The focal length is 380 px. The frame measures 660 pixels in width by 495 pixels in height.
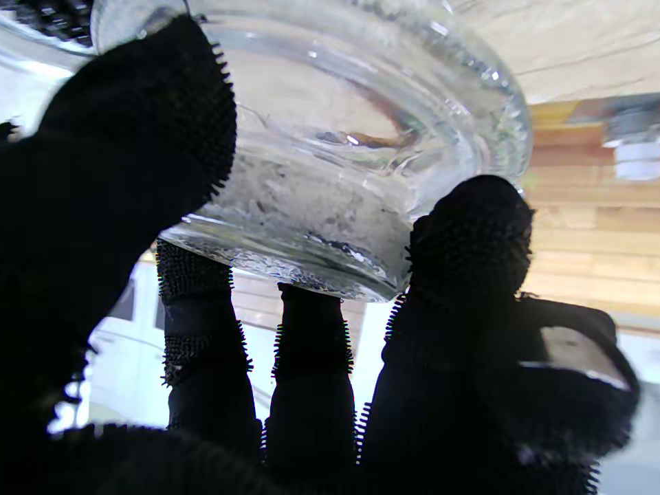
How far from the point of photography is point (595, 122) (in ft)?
1.55

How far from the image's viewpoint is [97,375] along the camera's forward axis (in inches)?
43.05

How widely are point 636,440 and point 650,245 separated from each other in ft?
0.66

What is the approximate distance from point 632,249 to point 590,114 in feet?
0.59

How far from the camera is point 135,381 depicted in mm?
1017

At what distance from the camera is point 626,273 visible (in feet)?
1.34

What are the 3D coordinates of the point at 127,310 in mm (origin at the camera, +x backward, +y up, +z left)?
(-1079, -184, 591)

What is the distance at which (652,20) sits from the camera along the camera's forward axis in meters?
0.27

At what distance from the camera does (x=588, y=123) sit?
475mm

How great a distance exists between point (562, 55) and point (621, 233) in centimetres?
22.1

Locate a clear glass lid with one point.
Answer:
(335, 158)

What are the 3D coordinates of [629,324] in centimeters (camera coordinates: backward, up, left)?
(-39.3, -8.1, -31.3)

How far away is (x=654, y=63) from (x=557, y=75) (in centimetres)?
6.9

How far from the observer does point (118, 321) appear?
1091 mm

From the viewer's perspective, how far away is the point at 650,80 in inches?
13.04
